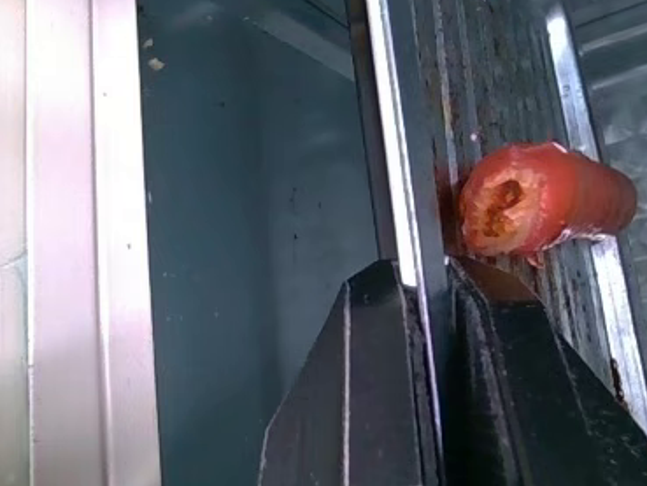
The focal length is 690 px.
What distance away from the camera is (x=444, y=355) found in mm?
78

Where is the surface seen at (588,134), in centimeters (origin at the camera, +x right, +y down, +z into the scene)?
(8.4, -3.4, 21.9)

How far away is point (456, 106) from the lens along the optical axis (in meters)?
0.116

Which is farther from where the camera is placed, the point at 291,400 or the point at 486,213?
the point at 486,213

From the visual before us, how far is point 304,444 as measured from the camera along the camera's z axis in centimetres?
6.4

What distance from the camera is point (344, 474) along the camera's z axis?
0.198 feet

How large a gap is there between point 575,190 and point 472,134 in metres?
0.020

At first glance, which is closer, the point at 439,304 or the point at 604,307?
the point at 439,304

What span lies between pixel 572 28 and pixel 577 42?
1.2 centimetres

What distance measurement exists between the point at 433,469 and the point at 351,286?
27mm

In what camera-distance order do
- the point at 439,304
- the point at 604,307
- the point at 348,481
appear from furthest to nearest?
the point at 604,307, the point at 439,304, the point at 348,481

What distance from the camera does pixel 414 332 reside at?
3.01 inches

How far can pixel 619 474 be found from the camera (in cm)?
6.1

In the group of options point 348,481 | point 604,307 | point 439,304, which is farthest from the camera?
point 604,307

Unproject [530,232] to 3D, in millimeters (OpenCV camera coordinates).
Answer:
(32, -2, 106)

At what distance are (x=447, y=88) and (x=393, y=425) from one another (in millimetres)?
66

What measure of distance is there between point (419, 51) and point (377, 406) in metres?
0.058

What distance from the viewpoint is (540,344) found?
72 mm

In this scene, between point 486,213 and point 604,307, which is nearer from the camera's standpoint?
point 486,213

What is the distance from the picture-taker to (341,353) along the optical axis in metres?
0.074

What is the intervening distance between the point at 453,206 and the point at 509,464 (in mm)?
48

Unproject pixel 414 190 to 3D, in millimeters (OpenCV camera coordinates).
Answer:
(11, -7, 87)

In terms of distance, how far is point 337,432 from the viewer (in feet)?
0.211
